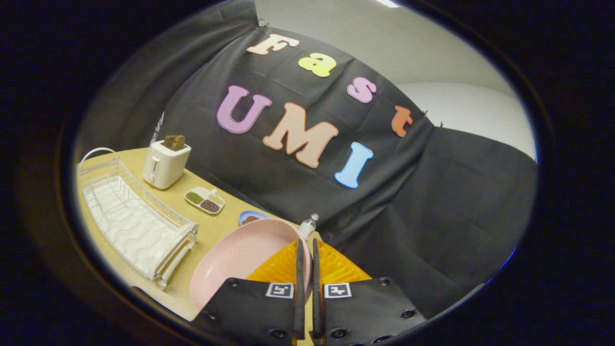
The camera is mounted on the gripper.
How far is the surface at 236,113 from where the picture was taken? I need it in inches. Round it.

30 in

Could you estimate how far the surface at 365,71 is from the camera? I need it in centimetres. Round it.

83 cm

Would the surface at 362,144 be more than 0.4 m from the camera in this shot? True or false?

true

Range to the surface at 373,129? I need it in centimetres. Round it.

93 cm

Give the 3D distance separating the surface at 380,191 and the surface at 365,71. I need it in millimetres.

1016 mm

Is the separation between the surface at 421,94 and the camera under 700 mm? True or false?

false

